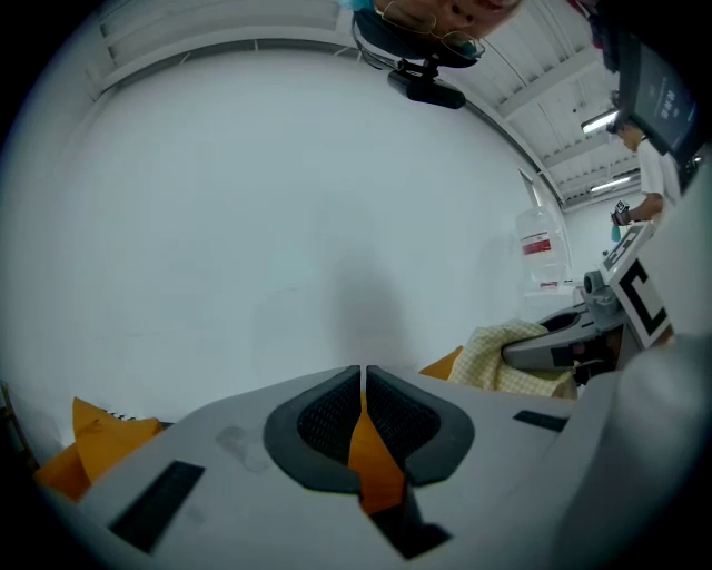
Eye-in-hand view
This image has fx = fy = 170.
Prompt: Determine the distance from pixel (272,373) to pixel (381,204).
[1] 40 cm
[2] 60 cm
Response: [2]

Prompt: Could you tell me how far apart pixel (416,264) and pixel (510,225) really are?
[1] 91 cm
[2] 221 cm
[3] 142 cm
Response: [1]

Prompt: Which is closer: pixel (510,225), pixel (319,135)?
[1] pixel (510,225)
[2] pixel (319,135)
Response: [2]

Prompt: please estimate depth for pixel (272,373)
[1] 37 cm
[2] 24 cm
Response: [1]

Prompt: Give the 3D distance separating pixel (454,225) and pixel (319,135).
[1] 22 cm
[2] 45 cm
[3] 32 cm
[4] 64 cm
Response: [4]

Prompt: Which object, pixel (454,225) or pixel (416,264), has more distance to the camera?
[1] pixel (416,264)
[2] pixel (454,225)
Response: [2]

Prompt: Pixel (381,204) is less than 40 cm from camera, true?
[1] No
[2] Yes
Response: [1]

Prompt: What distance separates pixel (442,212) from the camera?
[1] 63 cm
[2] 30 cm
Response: [1]

